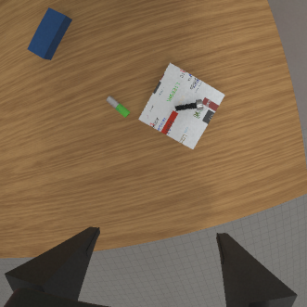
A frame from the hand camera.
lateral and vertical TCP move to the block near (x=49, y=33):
23 cm to the left, then 19 cm up
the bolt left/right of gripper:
Right
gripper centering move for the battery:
10 cm to the left, then 4 cm up
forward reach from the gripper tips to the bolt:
29 cm
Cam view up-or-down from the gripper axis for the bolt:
Up
